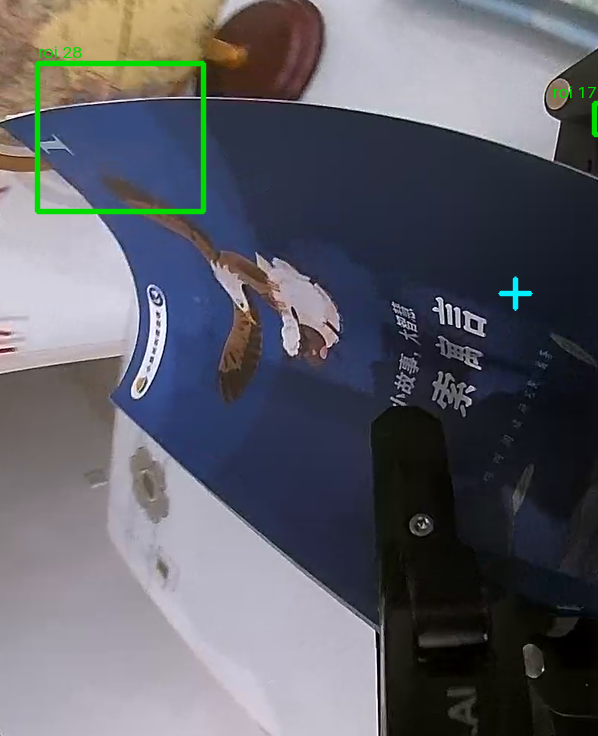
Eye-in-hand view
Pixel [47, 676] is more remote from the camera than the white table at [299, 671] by 64.7 cm.
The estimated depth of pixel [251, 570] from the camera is 38.0 cm.
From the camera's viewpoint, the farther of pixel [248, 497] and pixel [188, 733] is pixel [188, 733].
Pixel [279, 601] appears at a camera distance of 35.9 cm.
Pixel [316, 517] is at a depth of 14.9 cm.
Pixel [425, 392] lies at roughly 12.3 cm from the camera.
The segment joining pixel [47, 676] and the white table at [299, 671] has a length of 114.7 cm.
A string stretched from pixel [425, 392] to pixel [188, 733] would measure 136.0 cm.
